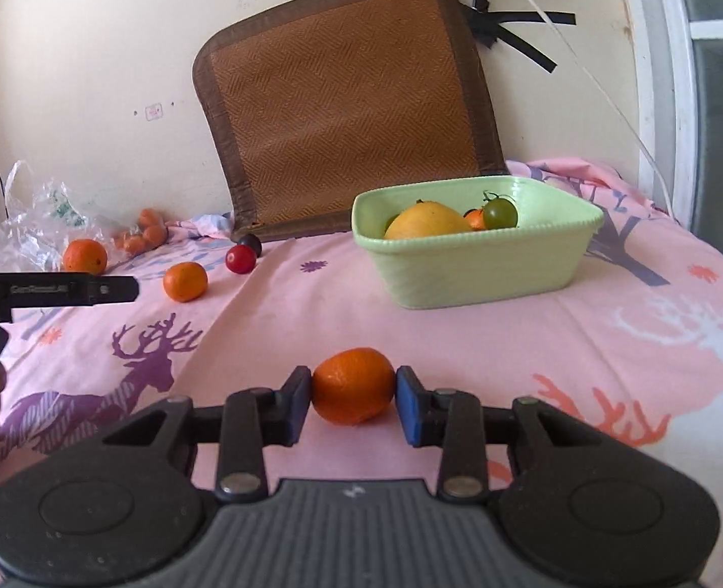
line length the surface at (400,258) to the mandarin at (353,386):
10 centimeters.
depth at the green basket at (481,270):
22 centimeters.
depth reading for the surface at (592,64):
39 centimeters.
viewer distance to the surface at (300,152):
48 centimeters.
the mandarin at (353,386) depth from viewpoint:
14 centimeters.
